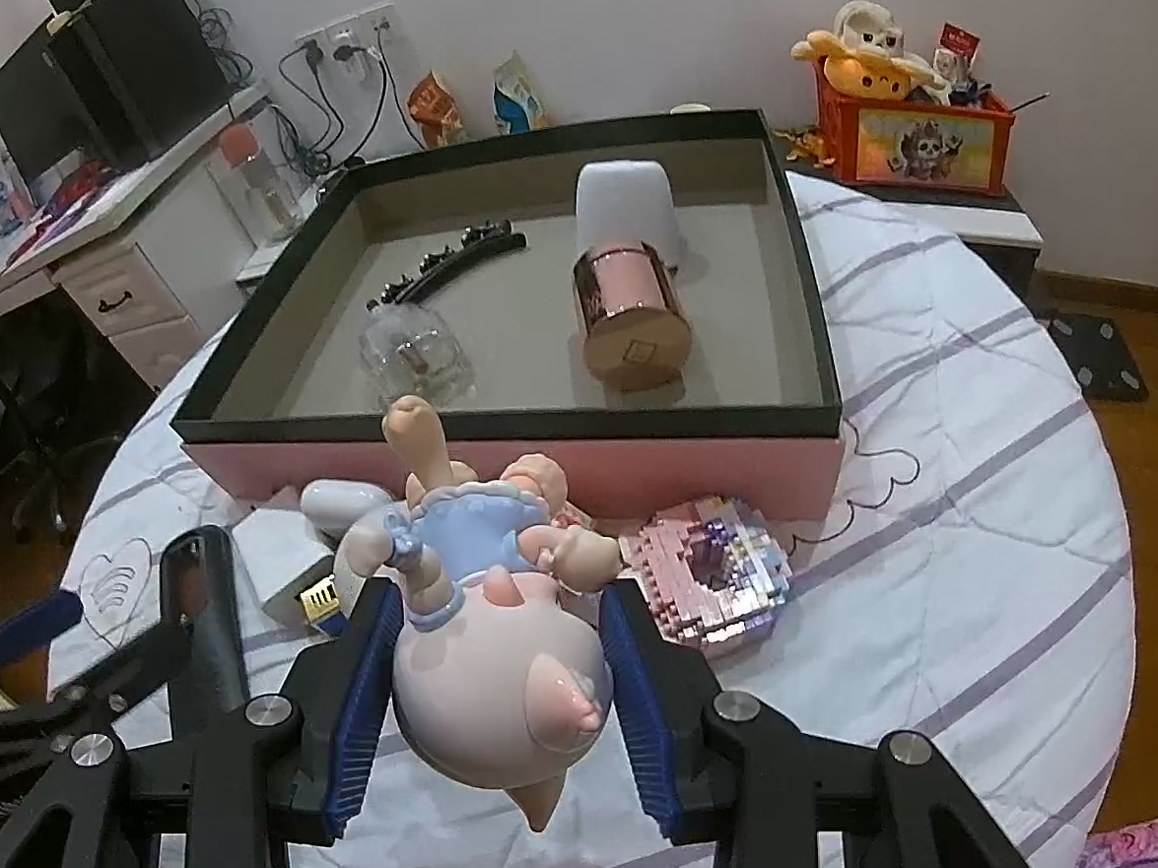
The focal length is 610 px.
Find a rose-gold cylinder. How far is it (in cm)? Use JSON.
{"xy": [637, 331], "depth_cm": 23.2}
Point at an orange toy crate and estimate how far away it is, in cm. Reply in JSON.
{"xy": [911, 144], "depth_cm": 70.4}
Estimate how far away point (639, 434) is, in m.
0.188
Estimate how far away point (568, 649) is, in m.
0.092
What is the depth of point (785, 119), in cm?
95.6
